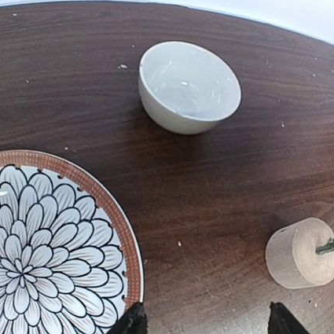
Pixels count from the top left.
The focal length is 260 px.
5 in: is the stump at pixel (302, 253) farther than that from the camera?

Yes.

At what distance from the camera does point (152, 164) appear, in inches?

I'd estimate 11.2 in.

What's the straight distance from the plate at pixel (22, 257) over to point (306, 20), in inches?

I'd say 30.6 in.

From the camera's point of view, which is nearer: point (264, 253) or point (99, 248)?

It looks like point (99, 248) is nearer.

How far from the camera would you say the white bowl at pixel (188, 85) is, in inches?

12.6 in or so.

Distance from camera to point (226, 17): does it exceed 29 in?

No.

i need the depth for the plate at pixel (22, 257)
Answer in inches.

I'd say 7.9 in.

